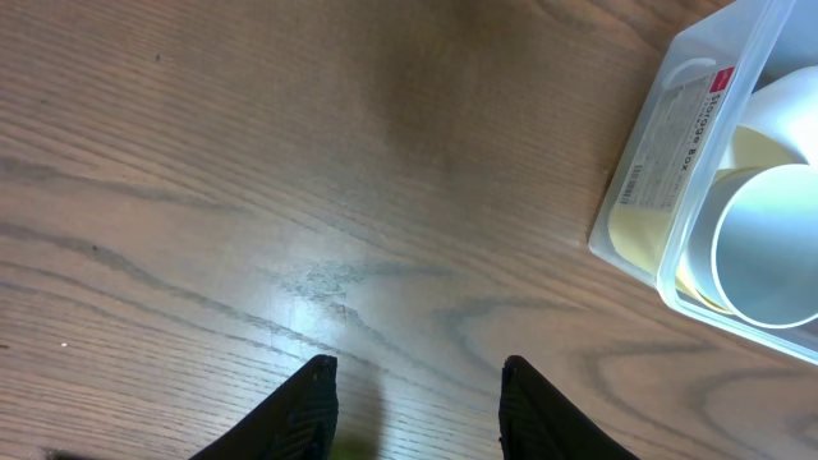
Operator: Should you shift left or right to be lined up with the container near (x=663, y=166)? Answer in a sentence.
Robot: Relative to my fingers, the container near (x=663, y=166) is on my right.
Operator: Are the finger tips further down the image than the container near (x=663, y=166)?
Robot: Yes.
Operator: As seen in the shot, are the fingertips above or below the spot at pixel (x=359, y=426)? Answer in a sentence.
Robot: In the shot, the fingertips are above the spot at pixel (x=359, y=426).
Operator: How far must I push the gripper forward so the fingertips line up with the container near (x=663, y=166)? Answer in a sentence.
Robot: The container near (x=663, y=166) lies ahead of the gripper tips, along the gripper axis, by 15.2 cm.
